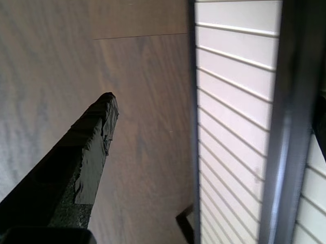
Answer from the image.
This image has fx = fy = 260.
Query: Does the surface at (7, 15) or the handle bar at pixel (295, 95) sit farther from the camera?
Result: The surface at (7, 15)
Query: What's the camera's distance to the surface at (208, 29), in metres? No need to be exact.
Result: 0.22 m
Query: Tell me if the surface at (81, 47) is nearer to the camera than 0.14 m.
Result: No
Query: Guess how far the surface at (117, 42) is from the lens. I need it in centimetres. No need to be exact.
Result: 35 cm
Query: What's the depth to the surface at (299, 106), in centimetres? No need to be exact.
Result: 12 cm
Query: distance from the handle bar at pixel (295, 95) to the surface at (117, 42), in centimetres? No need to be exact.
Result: 28 cm
